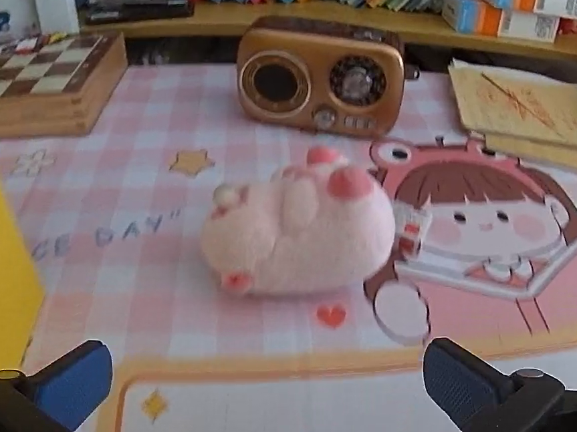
**Question:** After a pan to centre the chessboard box at (69, 111) that stops halfway, on which side of centre does the chessboard box at (69, 111) remain, right or left?
**Answer:** left

**Question:** In normalised coordinates running from -1 at the left edge to +1 at the right edge, is the chessboard box at (69, 111)'s horizontal coordinate negative or positive?
**Answer:** negative

